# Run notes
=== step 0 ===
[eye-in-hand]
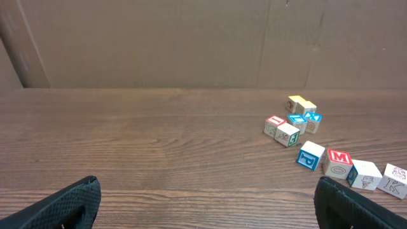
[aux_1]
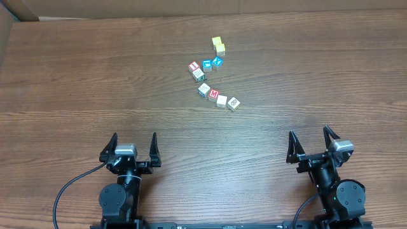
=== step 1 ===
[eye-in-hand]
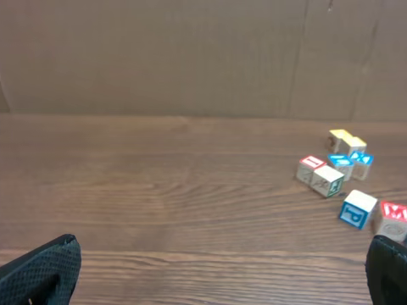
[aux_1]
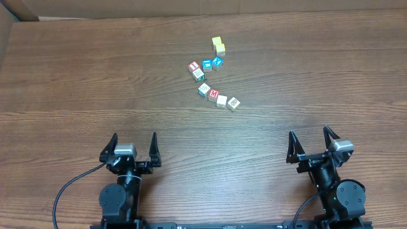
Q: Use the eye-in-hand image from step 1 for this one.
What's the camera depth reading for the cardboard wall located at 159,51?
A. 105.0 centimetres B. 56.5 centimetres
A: B
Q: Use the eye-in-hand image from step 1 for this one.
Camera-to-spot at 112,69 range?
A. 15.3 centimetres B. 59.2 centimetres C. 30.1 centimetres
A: B
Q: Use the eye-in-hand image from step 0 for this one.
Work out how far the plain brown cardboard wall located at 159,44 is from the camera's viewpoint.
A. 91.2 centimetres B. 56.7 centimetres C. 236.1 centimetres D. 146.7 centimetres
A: B
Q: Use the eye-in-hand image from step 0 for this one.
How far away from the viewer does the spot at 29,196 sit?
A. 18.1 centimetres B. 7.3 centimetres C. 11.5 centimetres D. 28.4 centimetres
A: D
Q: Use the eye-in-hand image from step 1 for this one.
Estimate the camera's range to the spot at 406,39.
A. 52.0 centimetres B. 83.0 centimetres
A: A
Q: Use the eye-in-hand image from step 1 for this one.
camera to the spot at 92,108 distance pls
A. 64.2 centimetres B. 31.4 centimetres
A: A
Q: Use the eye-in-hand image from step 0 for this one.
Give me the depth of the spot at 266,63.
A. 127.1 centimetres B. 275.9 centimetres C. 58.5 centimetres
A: C
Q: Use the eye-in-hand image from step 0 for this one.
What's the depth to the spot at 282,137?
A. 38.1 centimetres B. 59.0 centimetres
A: A
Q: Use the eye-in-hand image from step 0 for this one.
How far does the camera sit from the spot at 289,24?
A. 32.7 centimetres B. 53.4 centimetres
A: B
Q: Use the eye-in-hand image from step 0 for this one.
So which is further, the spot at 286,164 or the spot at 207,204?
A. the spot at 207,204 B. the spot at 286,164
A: B
